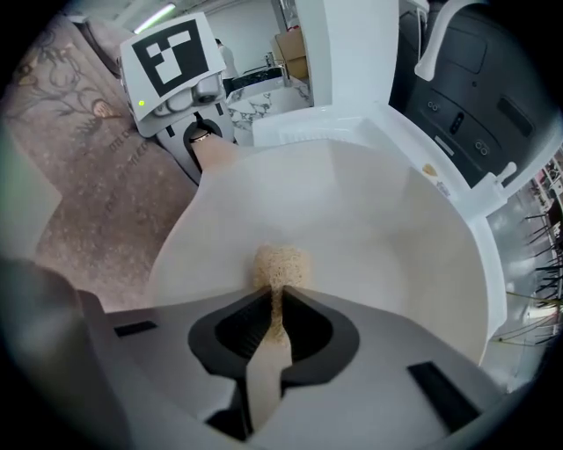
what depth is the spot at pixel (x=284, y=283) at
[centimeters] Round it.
I'd say 11 cm.
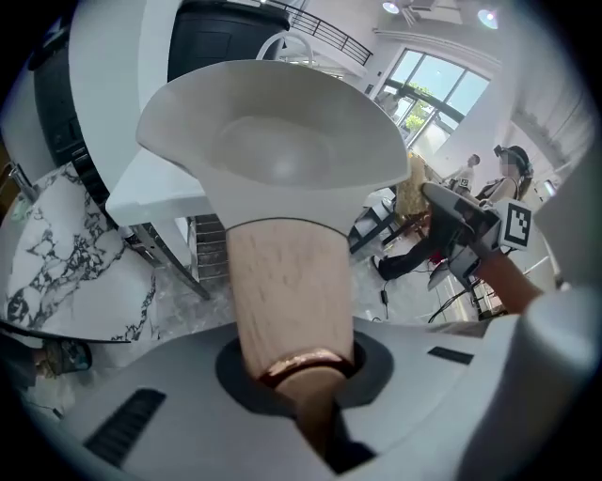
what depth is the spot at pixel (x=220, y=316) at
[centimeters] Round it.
I'd say 73 cm.
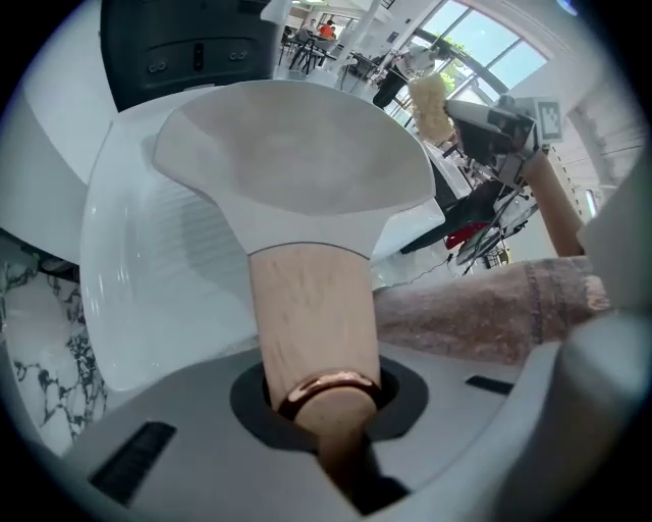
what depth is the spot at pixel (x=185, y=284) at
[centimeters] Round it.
I'd say 14 cm.
